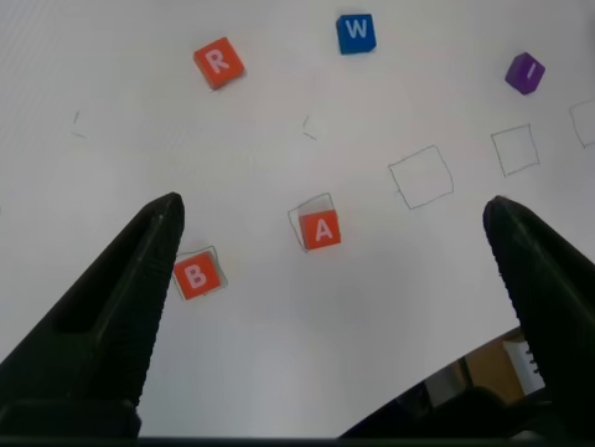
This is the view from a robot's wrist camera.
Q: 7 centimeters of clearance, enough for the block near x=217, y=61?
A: Yep
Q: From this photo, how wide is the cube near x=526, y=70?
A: My estimate is 3.3 centimeters.
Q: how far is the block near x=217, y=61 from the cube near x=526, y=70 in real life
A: Just about 30.8 centimeters.
